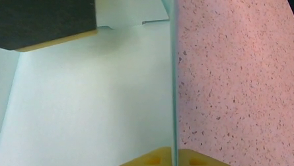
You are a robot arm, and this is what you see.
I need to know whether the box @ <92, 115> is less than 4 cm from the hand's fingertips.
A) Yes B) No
B
